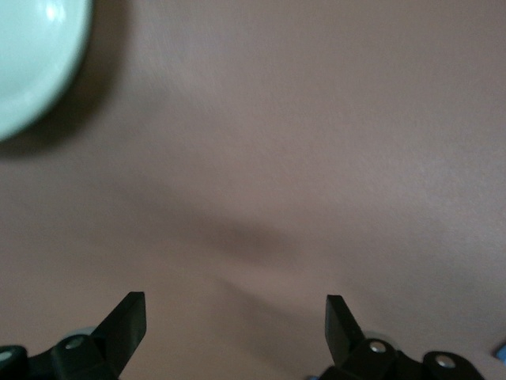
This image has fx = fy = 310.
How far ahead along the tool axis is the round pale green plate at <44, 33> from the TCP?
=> Approximately 1.9 inches
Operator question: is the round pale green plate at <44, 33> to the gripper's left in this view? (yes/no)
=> Yes
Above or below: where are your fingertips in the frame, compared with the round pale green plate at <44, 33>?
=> Below
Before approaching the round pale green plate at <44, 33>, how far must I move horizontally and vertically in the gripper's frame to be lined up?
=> 5.0 inches left, then 6.4 inches up
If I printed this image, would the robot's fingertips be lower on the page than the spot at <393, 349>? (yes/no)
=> No
